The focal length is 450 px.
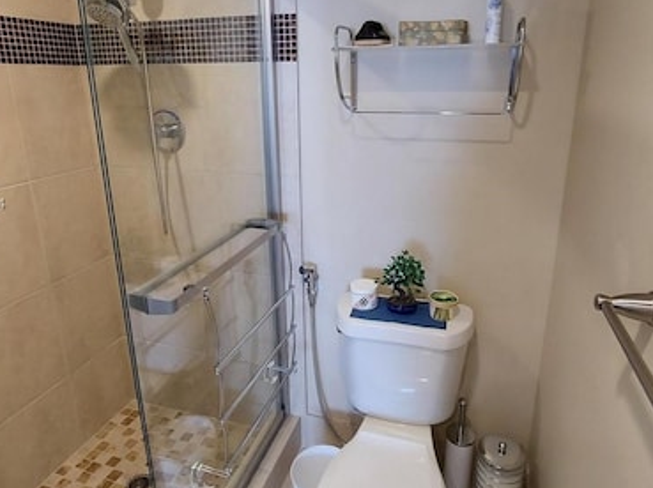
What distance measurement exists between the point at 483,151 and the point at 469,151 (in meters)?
0.05

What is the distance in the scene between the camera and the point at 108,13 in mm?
1033

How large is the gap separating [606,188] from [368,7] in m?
0.93

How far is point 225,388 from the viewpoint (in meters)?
1.65

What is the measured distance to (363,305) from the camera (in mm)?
1558

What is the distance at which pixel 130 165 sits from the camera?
113 centimetres

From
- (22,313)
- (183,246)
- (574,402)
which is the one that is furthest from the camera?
(22,313)

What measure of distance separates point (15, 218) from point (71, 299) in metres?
0.42

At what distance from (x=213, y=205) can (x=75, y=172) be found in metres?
0.73

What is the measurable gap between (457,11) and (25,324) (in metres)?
1.90

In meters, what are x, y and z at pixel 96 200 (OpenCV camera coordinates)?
(-1.00, -0.20, 1.98)

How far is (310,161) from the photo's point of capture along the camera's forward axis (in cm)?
165

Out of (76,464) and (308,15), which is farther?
(76,464)

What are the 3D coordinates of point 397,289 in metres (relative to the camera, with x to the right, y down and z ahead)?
(0.25, 0.15, 1.53)

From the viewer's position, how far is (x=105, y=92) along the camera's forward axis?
1020mm

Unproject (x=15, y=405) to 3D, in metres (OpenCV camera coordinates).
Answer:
(-1.14, 0.59, 1.76)

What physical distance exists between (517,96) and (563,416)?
37.6 inches

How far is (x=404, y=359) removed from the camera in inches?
59.1

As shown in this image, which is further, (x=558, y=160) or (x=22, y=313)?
(x=22, y=313)

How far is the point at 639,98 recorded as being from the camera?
2.76 feet

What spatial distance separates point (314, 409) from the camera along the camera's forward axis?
6.60 feet

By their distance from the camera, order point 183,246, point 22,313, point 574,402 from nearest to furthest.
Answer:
point 574,402, point 183,246, point 22,313

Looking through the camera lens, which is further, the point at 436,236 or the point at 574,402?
the point at 436,236
